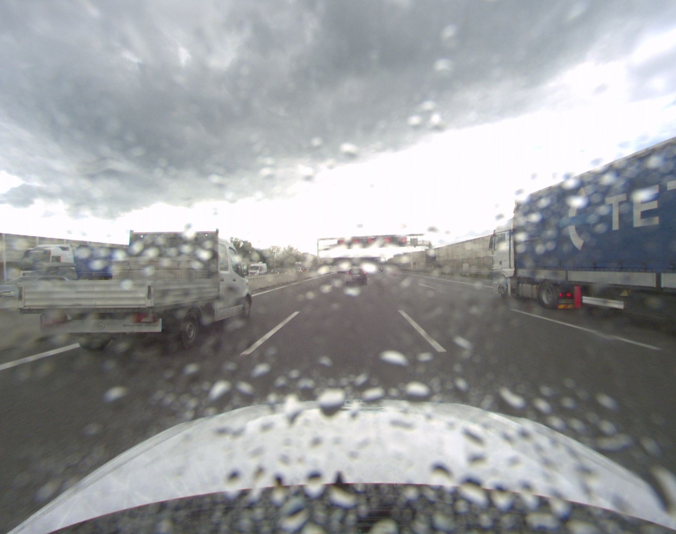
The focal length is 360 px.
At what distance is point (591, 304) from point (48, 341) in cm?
1244

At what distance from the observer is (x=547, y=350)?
6.24 meters

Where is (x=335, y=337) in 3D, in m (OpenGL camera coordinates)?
(-0.05, -1.50, -7.93)

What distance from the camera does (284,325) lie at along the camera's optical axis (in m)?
9.74

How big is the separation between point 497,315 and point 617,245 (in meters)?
3.49

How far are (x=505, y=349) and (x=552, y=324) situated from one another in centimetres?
325

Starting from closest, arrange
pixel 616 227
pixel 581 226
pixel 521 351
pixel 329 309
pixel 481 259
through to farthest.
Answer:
pixel 521 351, pixel 616 227, pixel 581 226, pixel 329 309, pixel 481 259

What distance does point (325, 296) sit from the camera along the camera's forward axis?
1873 centimetres

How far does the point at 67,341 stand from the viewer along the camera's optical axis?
4144 mm

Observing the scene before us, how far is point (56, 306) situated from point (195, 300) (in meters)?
3.43

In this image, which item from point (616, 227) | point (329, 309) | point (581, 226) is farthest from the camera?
point (329, 309)

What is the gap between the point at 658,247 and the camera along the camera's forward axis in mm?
7542

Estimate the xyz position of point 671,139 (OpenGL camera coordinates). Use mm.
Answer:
(6794, 2565, -7197)

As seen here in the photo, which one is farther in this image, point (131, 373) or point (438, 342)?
point (438, 342)

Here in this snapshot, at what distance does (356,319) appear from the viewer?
10.5m

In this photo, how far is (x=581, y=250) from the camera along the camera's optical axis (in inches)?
399

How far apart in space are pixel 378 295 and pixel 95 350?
15.5m

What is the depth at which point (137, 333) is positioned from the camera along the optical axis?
5277 mm

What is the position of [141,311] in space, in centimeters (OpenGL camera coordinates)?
(-280, -63, -530)

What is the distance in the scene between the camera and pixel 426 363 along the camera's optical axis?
5.70 m

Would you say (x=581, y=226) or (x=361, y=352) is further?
(x=581, y=226)

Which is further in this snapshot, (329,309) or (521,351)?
(329,309)

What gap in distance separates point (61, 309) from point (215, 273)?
15.1 feet
